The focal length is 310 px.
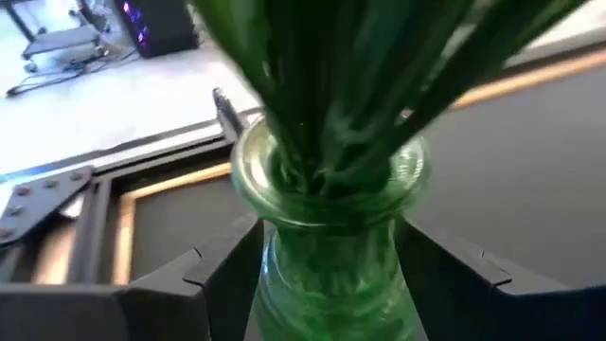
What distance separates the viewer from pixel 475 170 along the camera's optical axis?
0.820ft

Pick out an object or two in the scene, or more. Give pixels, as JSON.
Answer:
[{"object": "green ribbed glass vase", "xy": [327, 227]}]

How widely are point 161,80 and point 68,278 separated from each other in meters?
2.420

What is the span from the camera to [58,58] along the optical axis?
104.51 inches

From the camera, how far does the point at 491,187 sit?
23.7 centimetres

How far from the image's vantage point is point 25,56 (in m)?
2.545

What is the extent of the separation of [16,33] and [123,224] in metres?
3.852

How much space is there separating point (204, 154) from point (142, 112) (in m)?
2.048

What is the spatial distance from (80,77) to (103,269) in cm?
296.7

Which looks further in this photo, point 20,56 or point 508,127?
point 20,56

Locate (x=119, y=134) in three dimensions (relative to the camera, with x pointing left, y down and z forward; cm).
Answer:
(115.0, -24.3, 189.0)

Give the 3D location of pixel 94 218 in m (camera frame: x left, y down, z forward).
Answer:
(0.165, 0.035, 0.237)

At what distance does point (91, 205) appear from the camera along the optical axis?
24.7 cm

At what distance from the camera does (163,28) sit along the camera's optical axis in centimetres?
242.6

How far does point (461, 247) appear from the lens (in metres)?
0.075

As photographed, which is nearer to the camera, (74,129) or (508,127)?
(508,127)

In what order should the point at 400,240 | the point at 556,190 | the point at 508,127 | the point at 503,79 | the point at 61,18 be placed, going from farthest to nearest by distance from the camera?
the point at 61,18
the point at 503,79
the point at 508,127
the point at 556,190
the point at 400,240

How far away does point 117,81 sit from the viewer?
7.721 feet
